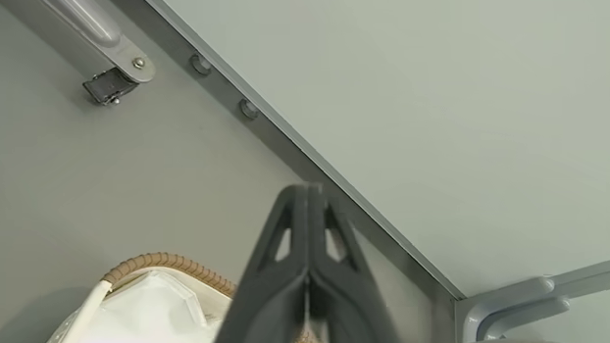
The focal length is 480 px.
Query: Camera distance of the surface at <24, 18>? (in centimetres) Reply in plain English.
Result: The surface at <24, 18> lies at roughly 56.3 centimetres from the camera.
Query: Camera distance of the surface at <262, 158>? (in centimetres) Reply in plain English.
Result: The surface at <262, 158> lies at roughly 78.3 centimetres from the camera.
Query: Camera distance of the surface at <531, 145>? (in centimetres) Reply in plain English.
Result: The surface at <531, 145> lies at roughly 66.9 centimetres from the camera.
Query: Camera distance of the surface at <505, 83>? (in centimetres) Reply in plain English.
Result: The surface at <505, 83> lies at roughly 61.6 centimetres from the camera.
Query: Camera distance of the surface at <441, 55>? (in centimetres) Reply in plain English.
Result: The surface at <441, 55> lies at roughly 60.8 centimetres from the camera.
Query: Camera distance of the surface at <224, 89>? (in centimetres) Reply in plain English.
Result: The surface at <224, 89> lies at roughly 78.1 centimetres from the camera.
